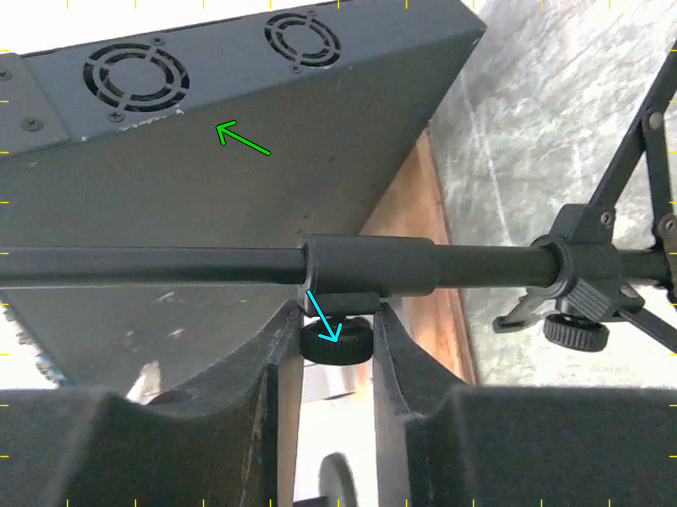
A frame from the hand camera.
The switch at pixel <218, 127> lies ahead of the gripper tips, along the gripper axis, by 0.084 meters.
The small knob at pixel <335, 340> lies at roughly 0.129 meters from the camera.
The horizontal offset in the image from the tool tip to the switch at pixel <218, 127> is 0.054 meters left.
